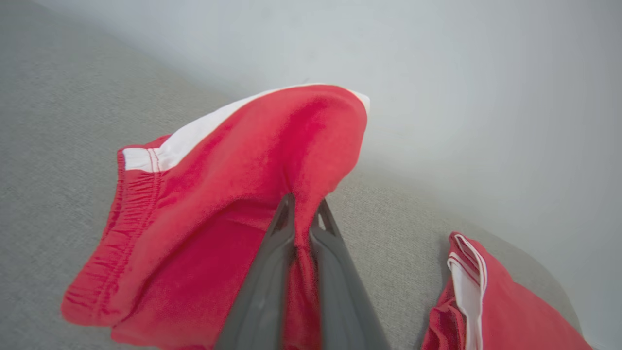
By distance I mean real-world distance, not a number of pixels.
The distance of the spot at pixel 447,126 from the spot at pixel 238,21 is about 36.5 centimetres.
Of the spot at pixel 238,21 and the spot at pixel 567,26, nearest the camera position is the spot at pixel 567,26.
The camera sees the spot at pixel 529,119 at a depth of 32.1 centimetres.
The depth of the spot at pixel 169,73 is 30.0 centimetres.
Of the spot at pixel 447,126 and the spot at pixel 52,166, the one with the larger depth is the spot at pixel 447,126.
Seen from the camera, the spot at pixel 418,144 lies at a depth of 40.3 centimetres.
